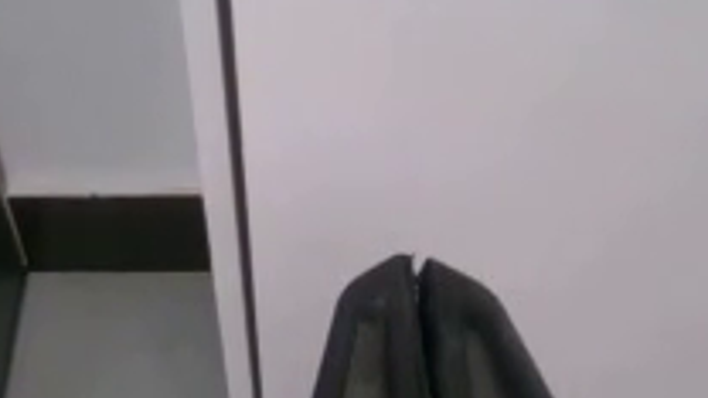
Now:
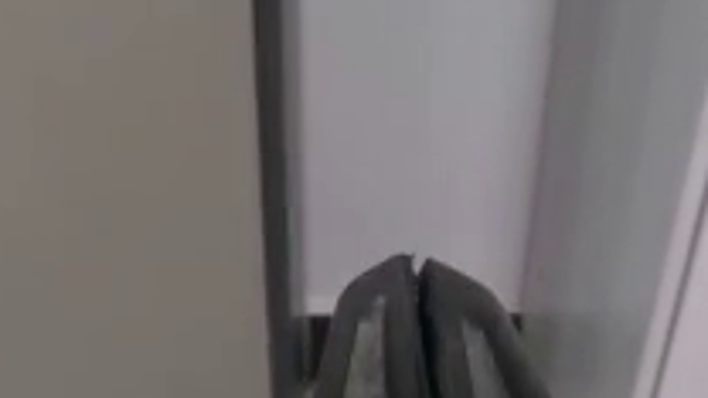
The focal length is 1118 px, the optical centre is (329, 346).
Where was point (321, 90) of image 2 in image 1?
out of view
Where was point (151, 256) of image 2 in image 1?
out of view
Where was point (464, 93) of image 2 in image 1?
out of view
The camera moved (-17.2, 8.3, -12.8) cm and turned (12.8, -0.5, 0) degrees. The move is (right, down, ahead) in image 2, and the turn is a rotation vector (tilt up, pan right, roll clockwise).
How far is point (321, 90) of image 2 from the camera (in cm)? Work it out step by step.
In image 1: out of view, so can't triangulate
Depth ≈ 68.8 cm
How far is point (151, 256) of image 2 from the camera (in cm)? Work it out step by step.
In image 1: out of view, so can't triangulate
Depth ≈ 45.9 cm
